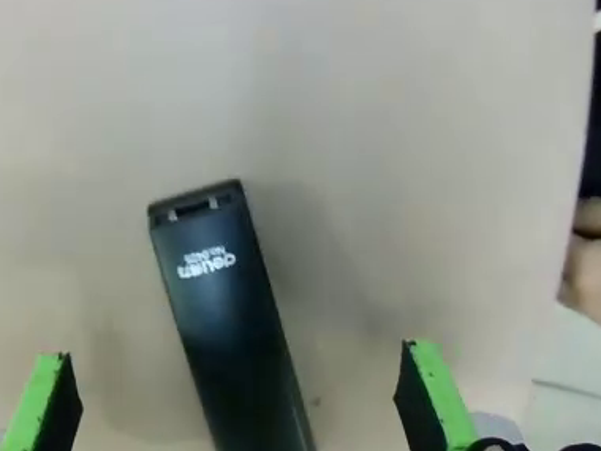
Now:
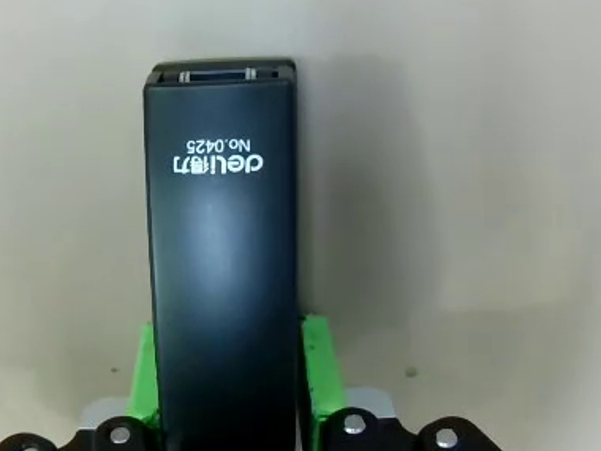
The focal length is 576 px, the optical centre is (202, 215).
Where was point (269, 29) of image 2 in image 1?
[232, 156]
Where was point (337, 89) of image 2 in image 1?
[274, 201]
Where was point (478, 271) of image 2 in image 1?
[365, 333]
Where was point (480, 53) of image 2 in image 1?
[375, 182]
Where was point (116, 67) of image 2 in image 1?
[122, 170]
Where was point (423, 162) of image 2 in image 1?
[329, 254]
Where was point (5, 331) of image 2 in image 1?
[7, 357]
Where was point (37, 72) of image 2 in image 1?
[63, 166]
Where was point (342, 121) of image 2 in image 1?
[275, 223]
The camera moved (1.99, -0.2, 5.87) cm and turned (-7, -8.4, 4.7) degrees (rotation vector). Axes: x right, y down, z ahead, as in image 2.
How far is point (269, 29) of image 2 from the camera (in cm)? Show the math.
In image 1: (232, 156)
Lens distortion: too large to triangulate
Depth by eye ≈ 12.9 cm
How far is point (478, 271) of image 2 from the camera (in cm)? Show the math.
In image 1: (365, 333)
Lens distortion: too large to triangulate
Depth by eye ≈ 14.4 cm
